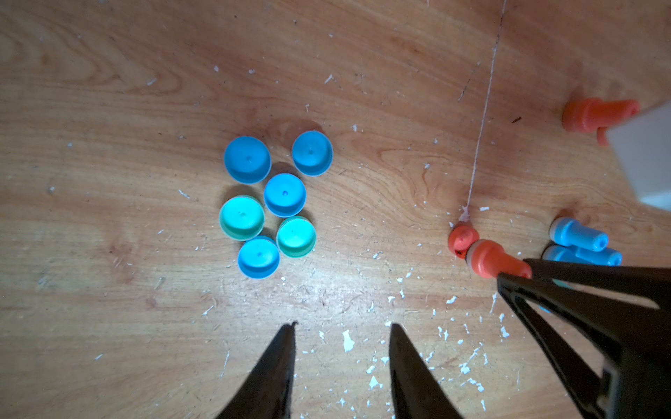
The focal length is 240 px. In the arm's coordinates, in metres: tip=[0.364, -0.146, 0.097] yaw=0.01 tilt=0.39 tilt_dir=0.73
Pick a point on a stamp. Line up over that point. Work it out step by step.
Stamp: at (489, 259)
Going straight down, the gripper lands at: (307, 257)
Error right in the image ≈ 0.132 m
Error up in the image ≈ -0.007 m
Image right, in the arm's axes = (cos(yaw), sin(yaw)) = (cos(0.01), sin(0.01)) = (1.000, 0.010)
Image up, in the arm's axes = (-sin(yaw), cos(yaw)) = (-0.010, 1.000)
Move = error right · image right + error up · image up = 0.132 · (1.000, 0.010) + (-0.007) · (-0.010, 1.000) = (0.132, -0.006) m
New position = tip + move = (0.364, -0.146) + (0.132, -0.006) = (0.496, -0.152) m
Distance to move = √(0.132² + (-0.006)²) = 0.132 m
Lined up before the move (within 0.02 m)? 0.132 ≥ 0.02, so no
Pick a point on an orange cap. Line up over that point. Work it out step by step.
Orange cap: at (461, 240)
Going straight down, the gripper lands at: (307, 257)
Error right in the image ≈ 0.128 m
Error up in the image ≈ -0.002 m
Image right, in the arm's axes = (cos(yaw), sin(yaw)) = (cos(0.01), sin(0.01)) = (1.000, 0.010)
Image up, in the arm's axes = (-sin(yaw), cos(yaw)) = (-0.010, 1.000)
Move = error right · image right + error up · image up = 0.128 · (1.000, 0.010) + (-0.002) · (-0.010, 1.000) = (0.128, -0.001) m
New position = tip + move = (0.364, -0.146) + (0.128, -0.001) = (0.492, -0.147) m
Distance to move = √(0.128² + (-0.001)²) = 0.128 m
Lined up before the move (within 0.02 m)? 0.128 ≥ 0.02, so no
